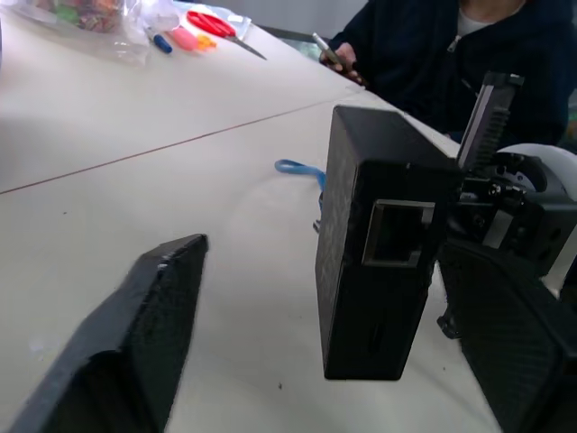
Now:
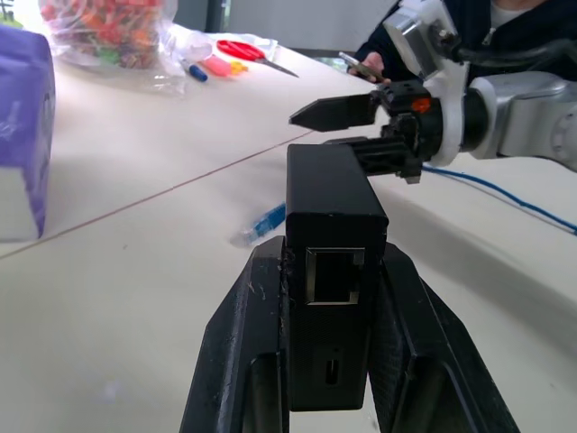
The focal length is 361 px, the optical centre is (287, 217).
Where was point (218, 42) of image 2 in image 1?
[188, 13]
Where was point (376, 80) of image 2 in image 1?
[342, 70]
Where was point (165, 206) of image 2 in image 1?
[114, 175]
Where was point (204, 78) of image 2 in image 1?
[168, 49]
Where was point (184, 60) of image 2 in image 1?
[149, 29]
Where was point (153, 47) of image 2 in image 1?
[117, 11]
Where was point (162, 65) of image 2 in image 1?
[125, 31]
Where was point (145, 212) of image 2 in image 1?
[92, 179]
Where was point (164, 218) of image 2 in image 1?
[111, 187]
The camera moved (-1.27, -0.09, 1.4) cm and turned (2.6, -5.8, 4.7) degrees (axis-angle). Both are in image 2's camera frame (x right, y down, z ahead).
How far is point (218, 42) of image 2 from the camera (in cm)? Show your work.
Same point in image 1: (188, 13)
Lens distortion: small
With the camera's turn undone = (188, 13) rotated by (-2.6, 5.8, -4.7) degrees = (213, 45)
Disparity in x = 213 − 218 = -5 px, too small to triangulate
Estimated depth ≈ 63.1 cm
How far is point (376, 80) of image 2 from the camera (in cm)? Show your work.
Same point in image 1: (342, 70)
Lens distortion: small
With the camera's turn undone = (342, 70) rotated by (-2.6, 5.8, -4.7) degrees = (367, 81)
Disparity in x = 367 − 376 = -9 px, too small to triangulate
Estimated depth ≈ 82.5 cm
